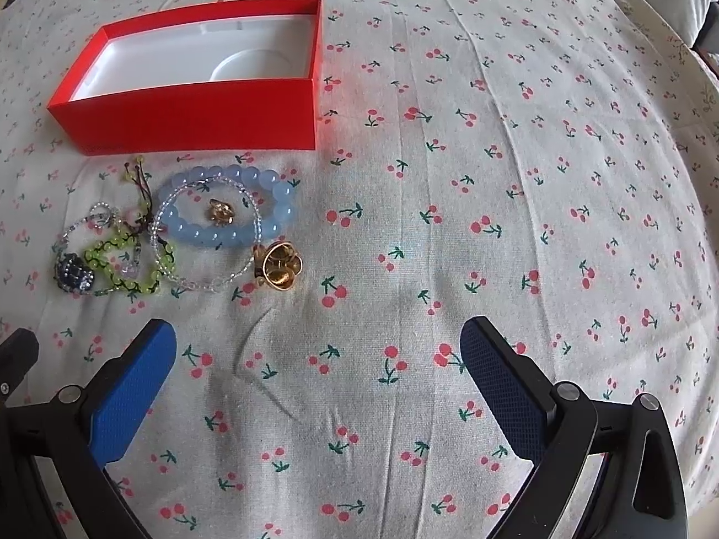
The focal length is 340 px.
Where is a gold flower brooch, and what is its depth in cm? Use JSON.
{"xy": [279, 266], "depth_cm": 16.9}
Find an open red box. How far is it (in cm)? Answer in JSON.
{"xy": [197, 111], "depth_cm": 17.2}
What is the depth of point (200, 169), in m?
0.19
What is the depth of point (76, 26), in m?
0.28
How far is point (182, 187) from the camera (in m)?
0.18
